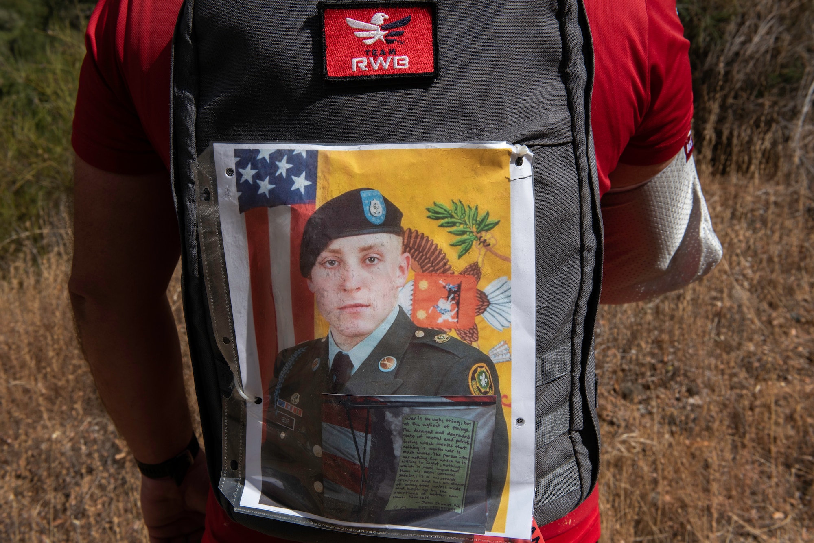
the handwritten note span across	4.8cm
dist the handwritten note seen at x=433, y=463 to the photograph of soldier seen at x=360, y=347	9.4cm
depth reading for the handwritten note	58.1cm
